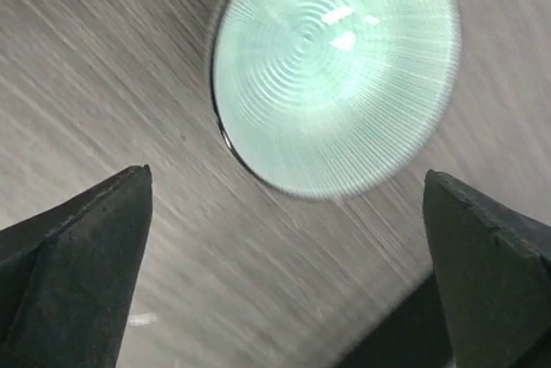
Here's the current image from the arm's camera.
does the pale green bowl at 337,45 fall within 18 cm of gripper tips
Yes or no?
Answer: Yes.
